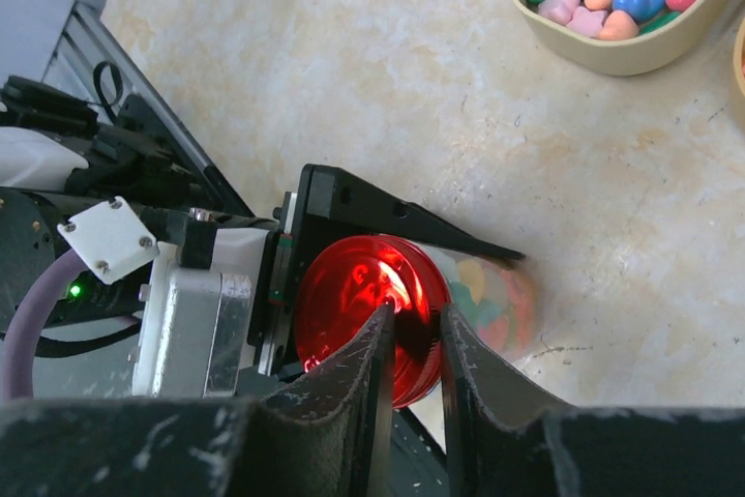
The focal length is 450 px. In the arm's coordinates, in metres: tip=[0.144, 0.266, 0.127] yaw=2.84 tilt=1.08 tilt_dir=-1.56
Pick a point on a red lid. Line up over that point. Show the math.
Red lid: pixel (370, 271)
Where the gripper would land: (418, 313)
Offset right in the image ≈ -0.018 m
Offset up in the image ≈ 0.014 m
Image right, in the arm's axes = (cos(yaw), sin(yaw)) = (cos(2.84), sin(2.84)) = (-0.955, 0.297)
Image up, in the arm's axes = (-sin(yaw), cos(yaw)) = (-0.297, -0.955)
Move = offset right × image right + offset up × image up = -0.018 × (-0.955, 0.297) + 0.014 × (-0.297, -0.955) = (0.013, -0.019) m
New position = tip + move = (0.144, 0.266) + (0.013, -0.019) = (0.157, 0.247) m
Distance to move = √(0.013² + (-0.019)²) = 0.023 m
Lined up before the move (within 0.02 m)? 0.023 ≥ 0.02, so no
